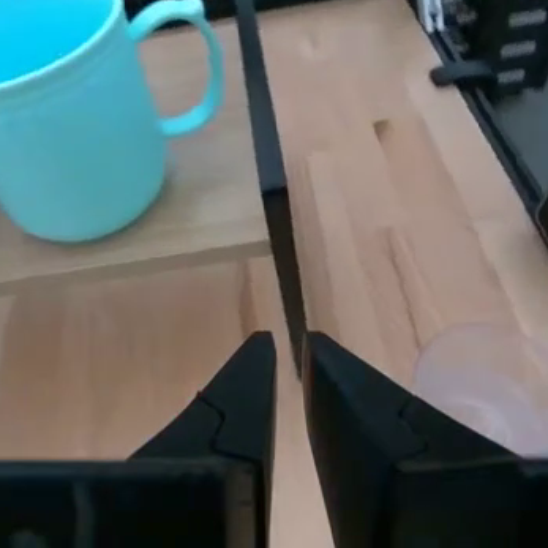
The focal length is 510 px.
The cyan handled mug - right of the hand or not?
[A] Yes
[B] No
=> [B] No
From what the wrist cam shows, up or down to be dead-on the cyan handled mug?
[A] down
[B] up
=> [B] up
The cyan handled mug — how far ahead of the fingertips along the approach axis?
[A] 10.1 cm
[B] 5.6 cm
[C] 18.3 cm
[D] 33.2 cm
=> [A] 10.1 cm
